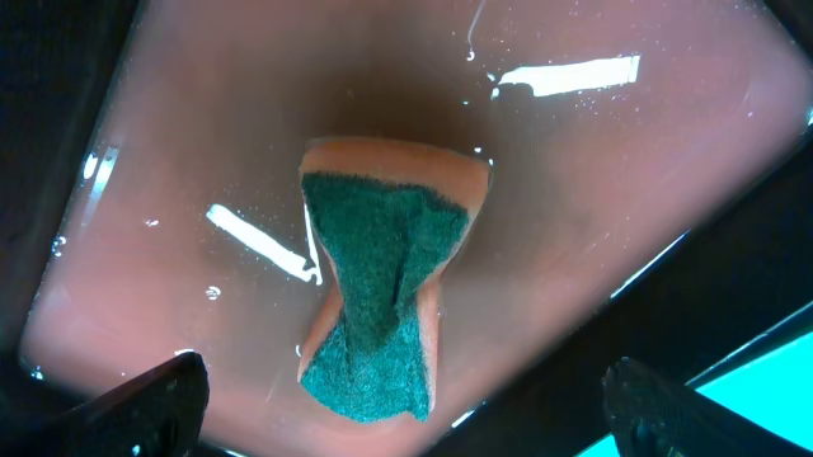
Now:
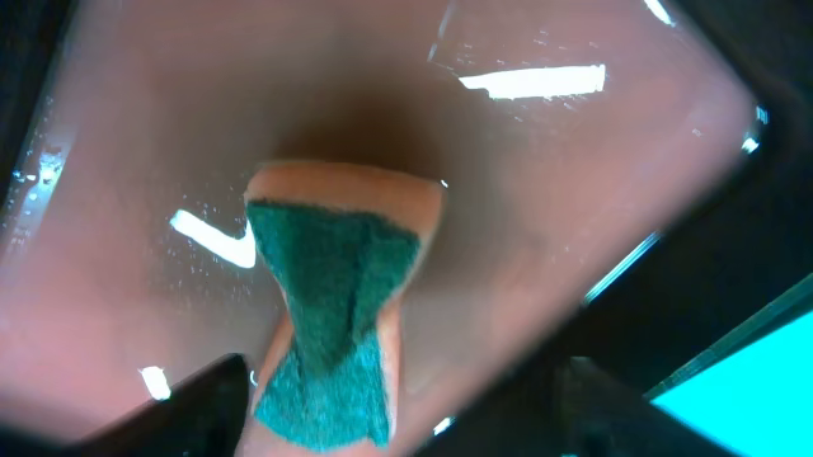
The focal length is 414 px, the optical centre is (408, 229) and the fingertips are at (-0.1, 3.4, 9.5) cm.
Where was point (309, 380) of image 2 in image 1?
[355, 350]
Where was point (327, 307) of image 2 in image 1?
[377, 277]
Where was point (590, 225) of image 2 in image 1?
[634, 208]
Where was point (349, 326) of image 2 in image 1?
[395, 299]
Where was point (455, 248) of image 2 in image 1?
[496, 230]
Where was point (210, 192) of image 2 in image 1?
[254, 178]
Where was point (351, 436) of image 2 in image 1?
[392, 408]
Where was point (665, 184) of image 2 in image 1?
[714, 167]
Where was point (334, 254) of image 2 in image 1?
[385, 225]
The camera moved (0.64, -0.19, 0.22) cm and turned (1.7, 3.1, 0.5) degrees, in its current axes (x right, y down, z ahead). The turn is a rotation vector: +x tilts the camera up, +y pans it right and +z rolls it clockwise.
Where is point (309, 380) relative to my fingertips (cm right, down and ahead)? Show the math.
Same point in image 1: (355, 350)
Lens distortion: small
Corrected for the turn = (355, 350) rotated by (-1.7, -3.1, -0.5) degrees = (333, 365)
Disparity in x = 333 - 309 = 24 px
Pixels from centre = 333 - 408 = -75 px
Depth = (focal length × move right - pixels from centre × move ahead) / disparity = (414 × 0.64 - (-75) × 0.22) / 24 = (264.96 - (-16.5)) / 24 = 281.46 / 24 = 11.7 cm
Right of the camera = (x - centre x) × depth / focal length = (309 - 408) × 11.7 / 414 = -2.8 cm
Down from the camera = (y - centre y) × depth / focal length = (380 - 229) × 11.7 / 414 = 4.3 cm
From the fingertips = (right, down, depth) - fingertips = (-2.8, 4.3, 11.7) - (-0.1, 3.4, 9.5) = (-2.7, 0.9, 2.2) cm
Between the fingers? no
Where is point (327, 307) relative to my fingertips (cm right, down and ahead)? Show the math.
Same point in image 1: (377, 277)
Lens distortion: small
Corrected for the turn = (377, 277) rotated by (-1.7, -3.1, -0.5) degrees = (355, 290)
Disparity in x = 355 - 327 = 28 px
Pixels from centre = 355 - 408 = -53 px
Depth = (focal length × move right - pixels from centre × move ahead) / disparity = (414 × 0.64 - (-53) × 0.22) / 28 = (264.96 - (-11.66)) / 28 = 276.62 / 28 = 9.9 cm
Right of the camera = (x - centre x) × depth / focal length = (327 - 408) × 9.9 / 414 = -1.9 cm
Down from the camera = (y - centre y) × depth / focal length = (307 - 229) × 9.9 / 414 = 1.9 cm
From the fingertips = (right, down, depth) - fingertips = (-1.9, 1.9, 9.9) - (-0.1, 3.4, 9.5) = (-1.8, -1.5, 0.4) cm
Between the fingers? maybe
